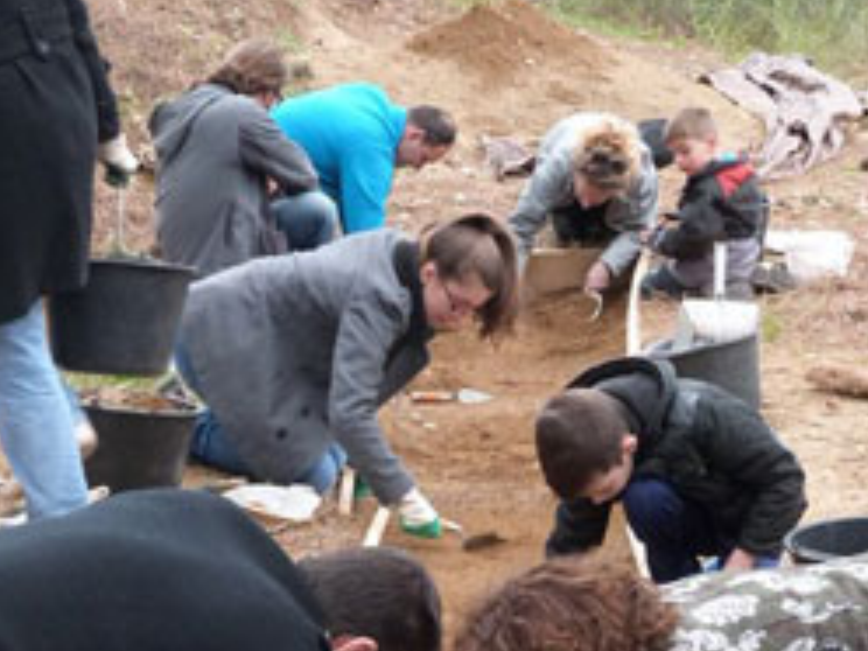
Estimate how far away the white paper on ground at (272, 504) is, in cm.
618.2
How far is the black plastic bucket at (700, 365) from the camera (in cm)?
616.4
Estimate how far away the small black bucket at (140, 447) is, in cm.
592.2
